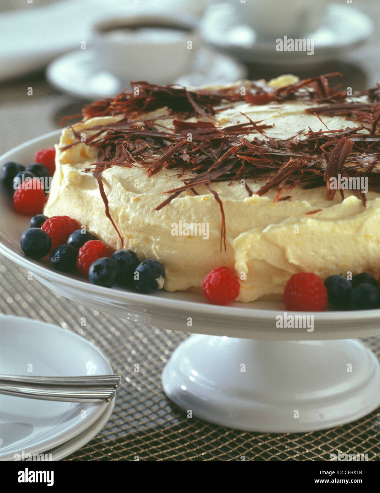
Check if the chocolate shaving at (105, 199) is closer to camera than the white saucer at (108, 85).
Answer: yep
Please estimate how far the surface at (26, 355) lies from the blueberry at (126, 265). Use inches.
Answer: 3.4
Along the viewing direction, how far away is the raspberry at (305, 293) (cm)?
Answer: 39.0
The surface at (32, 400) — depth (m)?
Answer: 0.433
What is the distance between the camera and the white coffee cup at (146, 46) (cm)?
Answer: 77.2
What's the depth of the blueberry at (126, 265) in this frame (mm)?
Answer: 412
